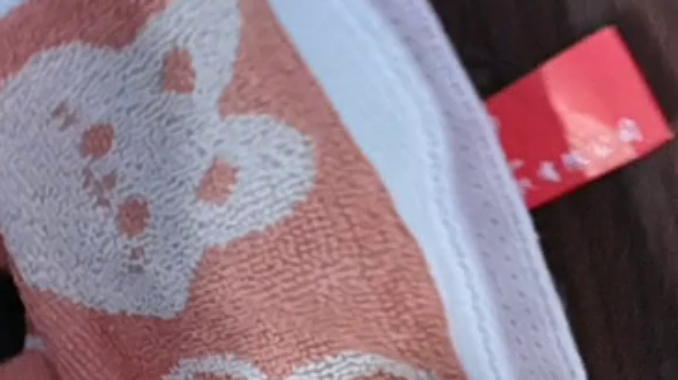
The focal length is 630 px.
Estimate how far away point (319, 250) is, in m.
0.086
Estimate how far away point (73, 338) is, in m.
0.105
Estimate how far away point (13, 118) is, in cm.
10.4
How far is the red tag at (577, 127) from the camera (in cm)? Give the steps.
Real size: about 1.6 cm
Edge pixels: (544, 64), (603, 174)
Size in the image = sqrt((603 - 544)^2 + (174 - 64)^2) = 125 px
Distance from the camera = focal length * real size / size in the image = 630 * 1.6 / 125 = 8.1 cm
